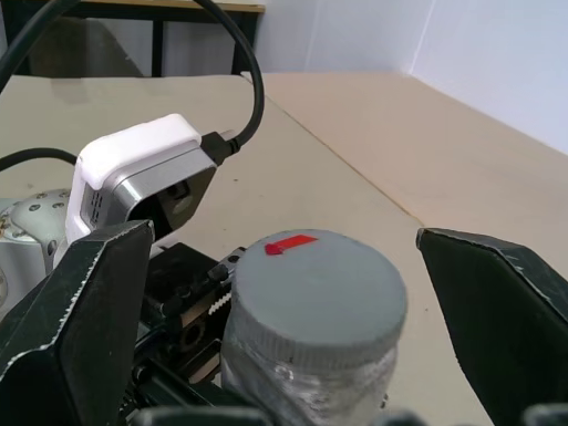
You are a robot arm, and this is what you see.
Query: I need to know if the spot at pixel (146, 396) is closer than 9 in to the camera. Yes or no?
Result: Yes
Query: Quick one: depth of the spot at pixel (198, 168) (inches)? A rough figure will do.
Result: Approx. 6 in
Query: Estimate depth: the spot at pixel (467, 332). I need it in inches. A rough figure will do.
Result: Approx. 3 in
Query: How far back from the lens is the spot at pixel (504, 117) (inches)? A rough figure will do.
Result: Approx. 31 in
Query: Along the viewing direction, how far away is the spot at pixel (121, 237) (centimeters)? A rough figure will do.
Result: Approx. 8 cm
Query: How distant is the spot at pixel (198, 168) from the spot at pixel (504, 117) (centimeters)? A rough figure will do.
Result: Approx. 77 cm
